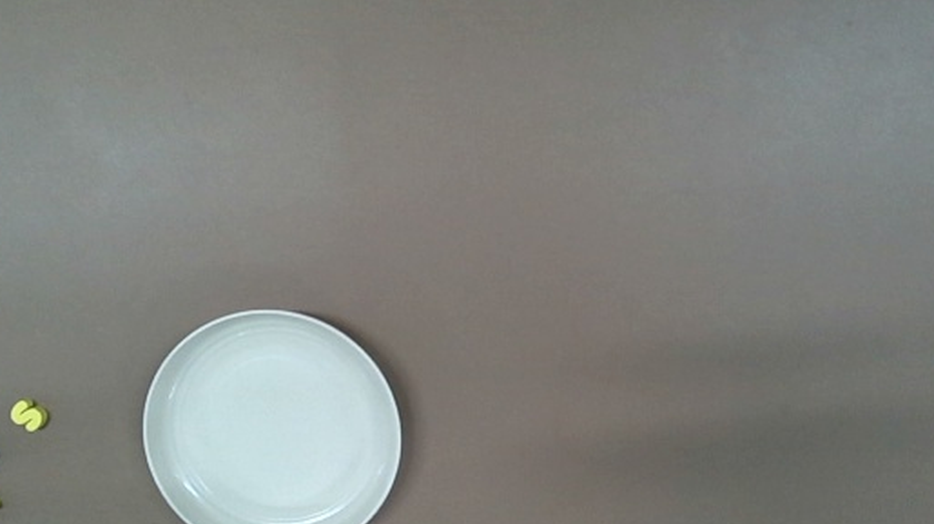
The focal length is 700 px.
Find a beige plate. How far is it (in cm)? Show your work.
Location: (271, 434)
Edge pixels: (142, 434), (401, 434)
Apparent span = 401 − 142 = 259 px
Physical span ≈ 20.0 cm
Distance = focal length × physical span ÷ apparent span = 700 × 20.0 ÷ 259 = 54.1 cm
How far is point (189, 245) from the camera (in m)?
0.537
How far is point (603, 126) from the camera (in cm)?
51.8
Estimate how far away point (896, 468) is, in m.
0.558
